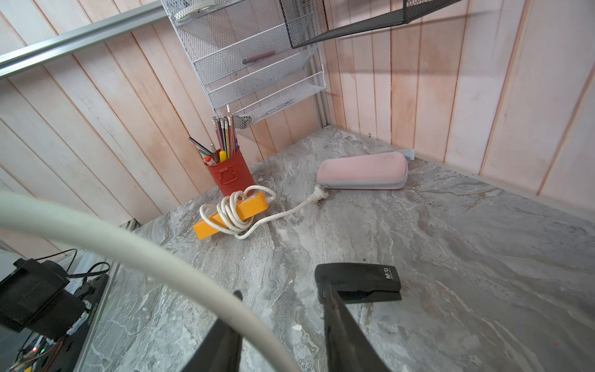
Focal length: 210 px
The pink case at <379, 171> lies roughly 14.0 in from the fingertips.
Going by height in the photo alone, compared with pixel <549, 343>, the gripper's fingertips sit higher.
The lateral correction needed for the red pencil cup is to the left.
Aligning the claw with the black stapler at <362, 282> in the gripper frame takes 3.6 in right and 4.8 in down.
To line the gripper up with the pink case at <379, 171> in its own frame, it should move 6.9 in right and 2.7 in down.
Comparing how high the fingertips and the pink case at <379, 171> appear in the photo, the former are lower.
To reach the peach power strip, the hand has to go left.
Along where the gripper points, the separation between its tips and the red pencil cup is 15.5 in.
